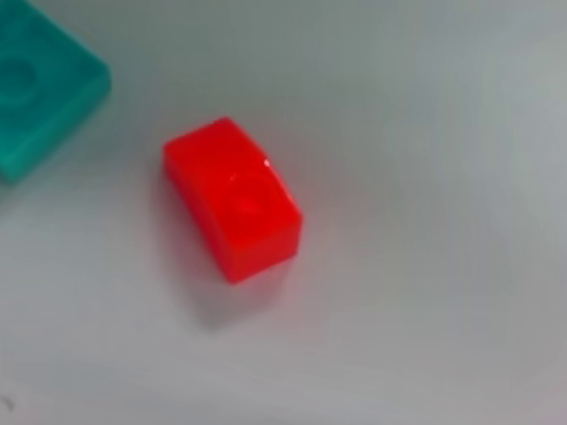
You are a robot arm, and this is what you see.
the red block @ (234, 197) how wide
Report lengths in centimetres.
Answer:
2.0 centimetres
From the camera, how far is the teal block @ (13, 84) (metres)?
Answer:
0.234 metres
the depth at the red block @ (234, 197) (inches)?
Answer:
8.2 inches
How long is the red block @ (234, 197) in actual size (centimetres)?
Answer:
3.2 centimetres
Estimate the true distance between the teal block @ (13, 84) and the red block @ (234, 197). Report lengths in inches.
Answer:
2.2 inches
